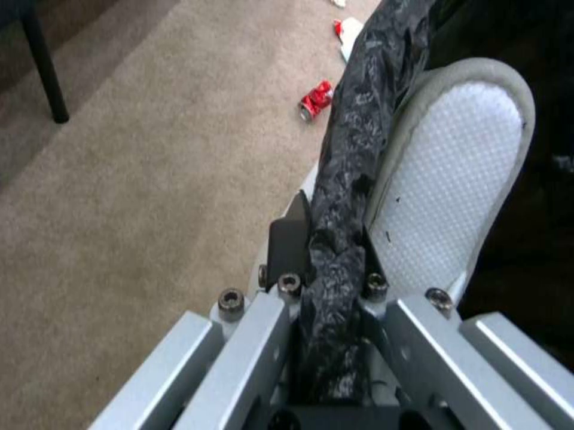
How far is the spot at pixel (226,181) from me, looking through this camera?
58.8cm.
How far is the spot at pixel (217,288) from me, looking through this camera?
48.3cm.
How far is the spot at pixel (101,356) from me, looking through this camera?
39.1cm.
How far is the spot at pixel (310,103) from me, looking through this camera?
76.3cm.
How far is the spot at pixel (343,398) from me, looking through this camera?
8.3cm.
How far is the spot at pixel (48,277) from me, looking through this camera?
41.6cm.
